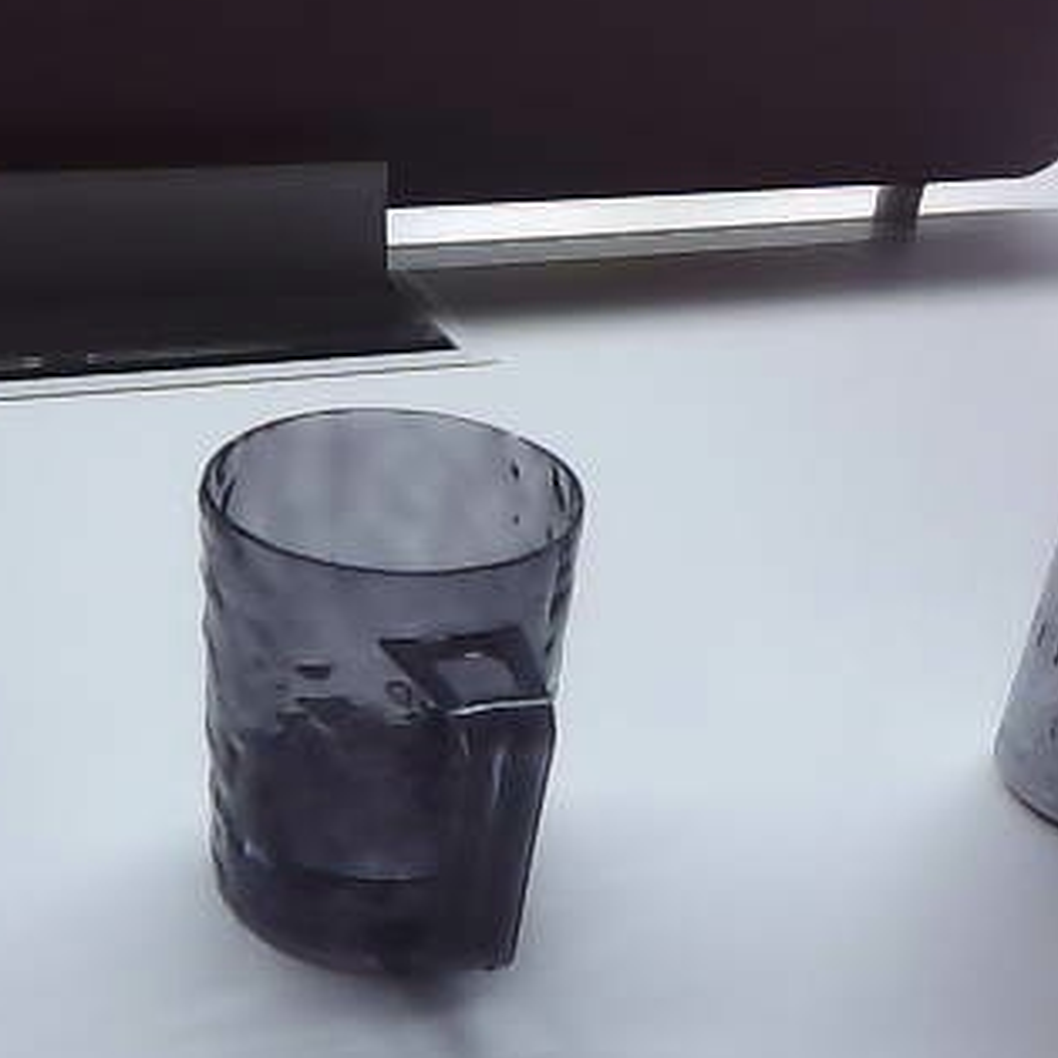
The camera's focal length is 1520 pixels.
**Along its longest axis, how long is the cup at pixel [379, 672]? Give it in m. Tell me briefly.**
End to end, the cup at pixel [379, 672] spans about 0.119m.

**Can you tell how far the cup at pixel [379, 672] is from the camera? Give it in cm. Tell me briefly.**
The camera sees the cup at pixel [379, 672] at a depth of 28.1cm.

